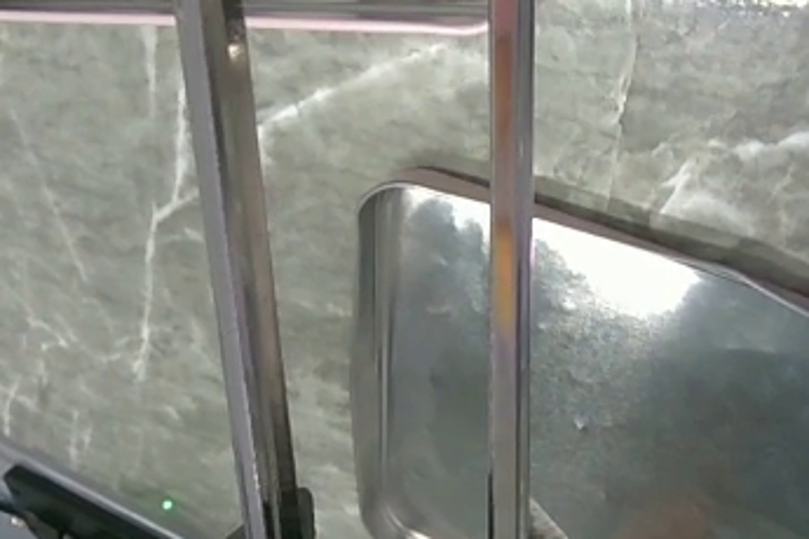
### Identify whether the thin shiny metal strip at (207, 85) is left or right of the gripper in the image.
Left.

